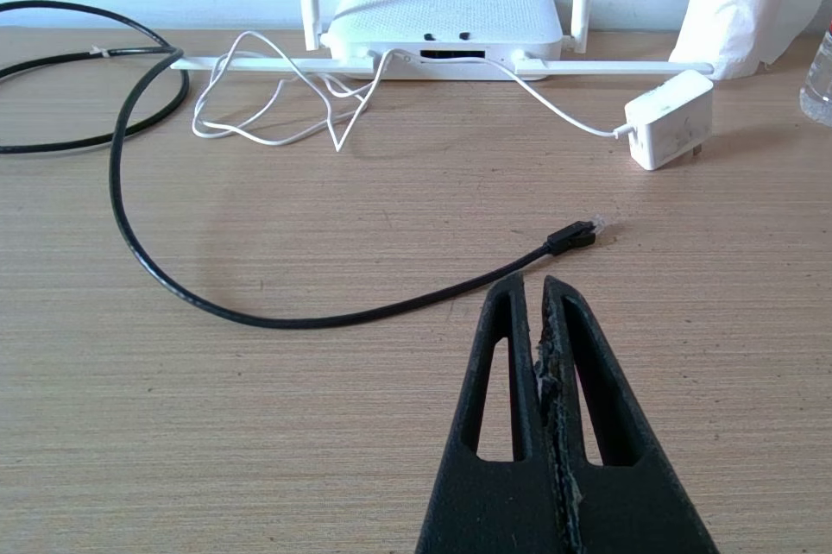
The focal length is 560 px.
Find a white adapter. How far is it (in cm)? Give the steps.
Pixel: (669, 119)
Edge pixels: (629, 143), (712, 96)
Size in pixels = √((712 − 629)² + (143 − 96)²) = 95 px
Physical size ≈ 6.6 cm
Depth = focal length × physical size ÷ size in pixels = 560 × 6.6 ÷ 95 = 38.9 cm
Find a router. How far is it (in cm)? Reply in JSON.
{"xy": [445, 37], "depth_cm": 50.0}
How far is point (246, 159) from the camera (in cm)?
43.5
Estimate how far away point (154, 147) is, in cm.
44.5
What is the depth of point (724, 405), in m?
0.292
